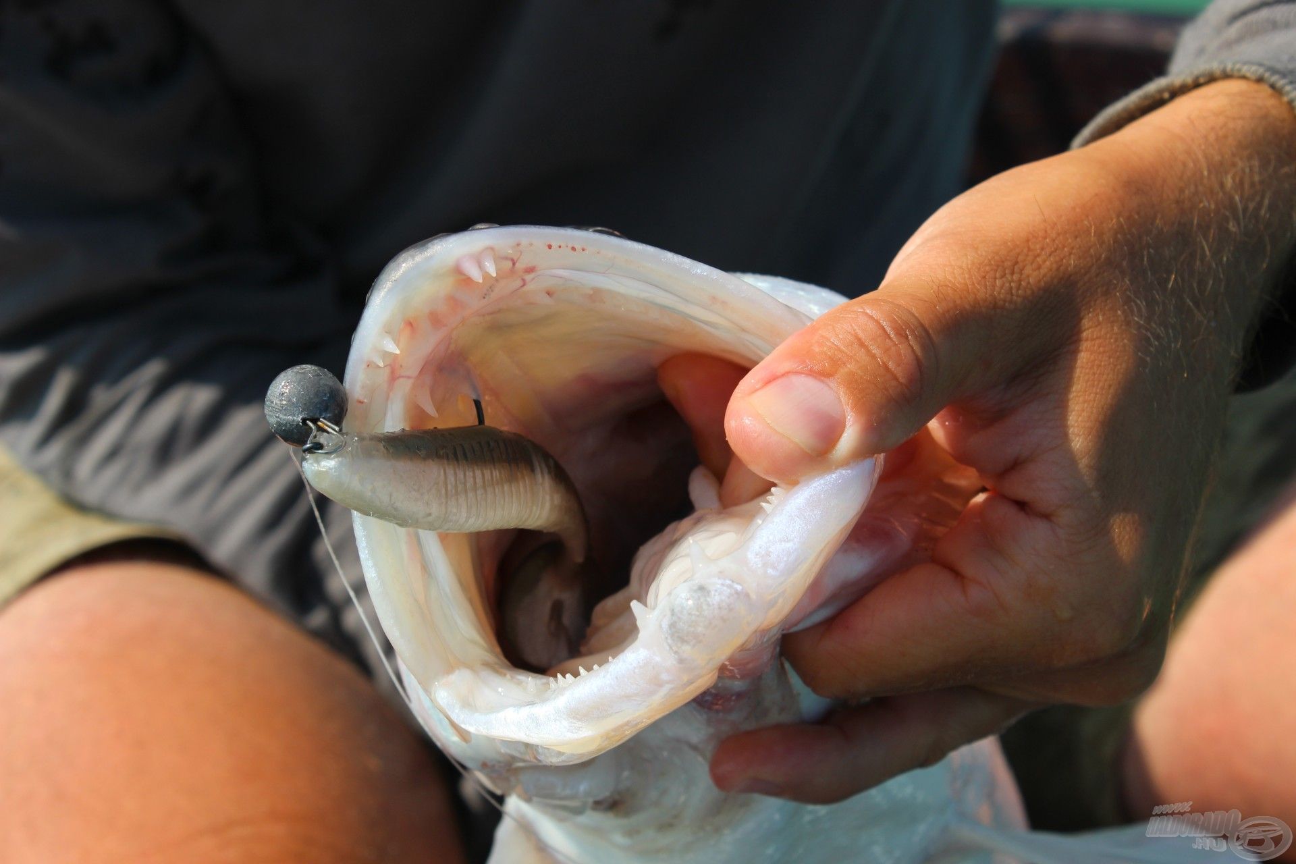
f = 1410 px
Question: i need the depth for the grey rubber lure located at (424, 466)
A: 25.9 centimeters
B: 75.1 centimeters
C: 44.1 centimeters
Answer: A

